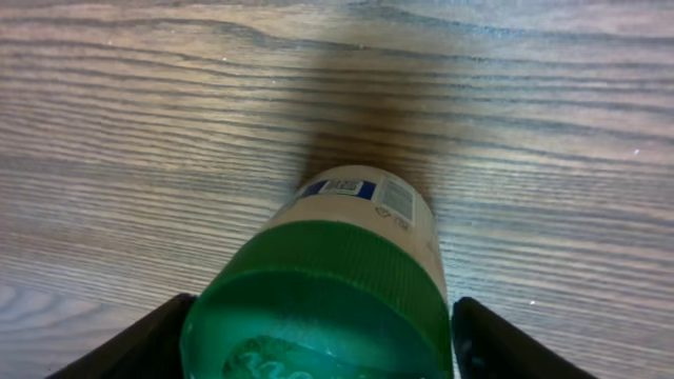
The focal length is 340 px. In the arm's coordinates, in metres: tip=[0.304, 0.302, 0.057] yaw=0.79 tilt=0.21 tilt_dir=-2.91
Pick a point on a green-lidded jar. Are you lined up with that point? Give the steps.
Green-lidded jar: pixel (321, 306)
Where the gripper would land: (360, 221)
Gap right in the picture: about 0.003 m
Gap up in the picture: about 0.020 m (measured parallel to the ground, though from here the point appears below the landing spot)
Picture right, in the arm's axes = (cos(yaw), sin(yaw)) = (cos(0.79), sin(0.79)) = (0.704, 0.710)
Picture up, in the arm's axes = (-sin(yaw), cos(yaw)) = (-0.710, 0.704)
Move = gap right * picture right + gap up * picture up = 0.003 * (0.704, 0.710) + 0.020 * (-0.710, 0.704) = (-0.012, 0.016) m
Goal = tip + move = (0.304, 0.302) + (-0.012, 0.016) = (0.292, 0.318) m
Distance to move = sqrt((-0.012)^2 + 0.016^2) = 0.02000 m
Lined up (within 0.02 m)? 0.02000 >= 0.02, so no
